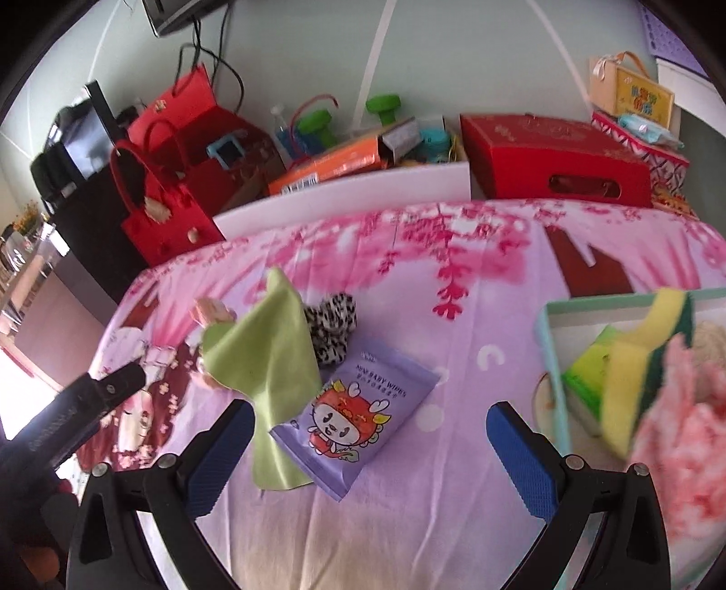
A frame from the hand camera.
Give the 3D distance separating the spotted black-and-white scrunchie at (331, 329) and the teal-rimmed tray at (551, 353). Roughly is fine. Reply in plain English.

A string stretched from the spotted black-and-white scrunchie at (331, 329) to the teal-rimmed tray at (551, 353) would measure 6 inches.

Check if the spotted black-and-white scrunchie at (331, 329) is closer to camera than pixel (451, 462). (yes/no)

no

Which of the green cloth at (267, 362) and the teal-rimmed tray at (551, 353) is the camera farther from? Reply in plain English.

Checking the green cloth at (267, 362) against the teal-rimmed tray at (551, 353), the farther from the camera turns out to be the green cloth.

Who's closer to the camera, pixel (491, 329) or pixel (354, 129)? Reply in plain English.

Weighing pixel (491, 329) against pixel (354, 129) for camera distance, the nearer is pixel (491, 329).

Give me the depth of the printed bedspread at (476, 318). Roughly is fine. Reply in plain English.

The camera is separated from the printed bedspread at (476, 318) by 8 inches.

